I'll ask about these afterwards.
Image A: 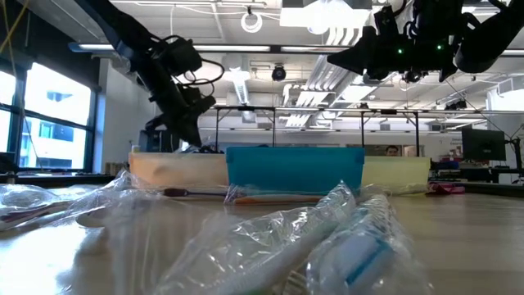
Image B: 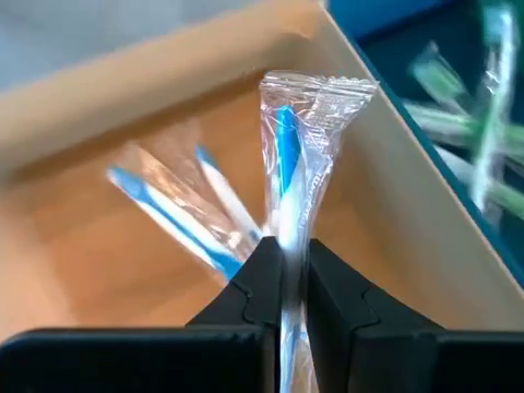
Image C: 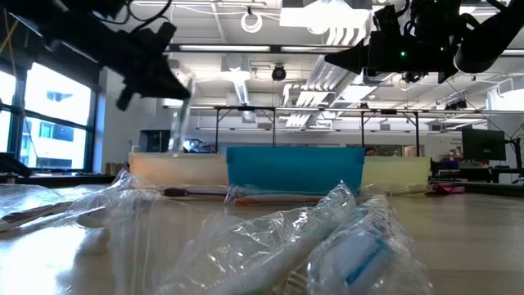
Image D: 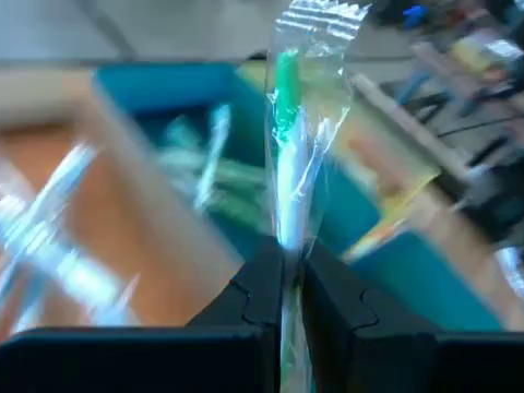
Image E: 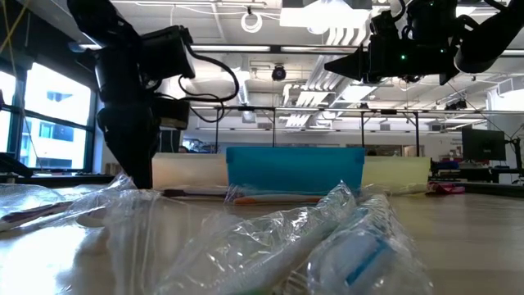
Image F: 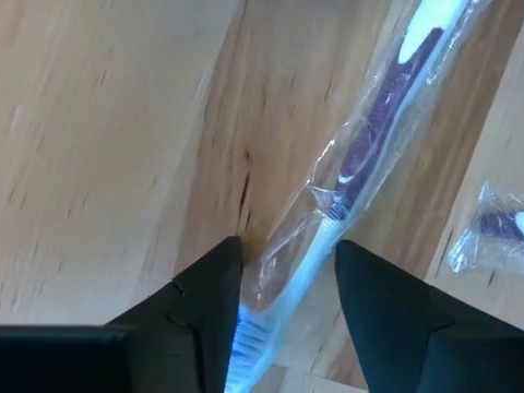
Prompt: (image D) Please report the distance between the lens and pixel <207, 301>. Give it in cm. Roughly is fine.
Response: Maybe 26 cm.

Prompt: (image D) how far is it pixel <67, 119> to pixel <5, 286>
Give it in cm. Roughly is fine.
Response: 17 cm or so.

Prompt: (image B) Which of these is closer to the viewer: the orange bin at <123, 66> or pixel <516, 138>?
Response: The orange bin at <123, 66> is nearer.

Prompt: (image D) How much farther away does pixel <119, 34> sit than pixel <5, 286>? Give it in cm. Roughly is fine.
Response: It's 199 cm deeper.

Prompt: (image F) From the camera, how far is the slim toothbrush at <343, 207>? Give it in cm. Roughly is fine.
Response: I'd estimate 10 cm.

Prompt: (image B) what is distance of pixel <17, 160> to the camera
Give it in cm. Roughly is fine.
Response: Pixel <17, 160> sits about 18 cm away.

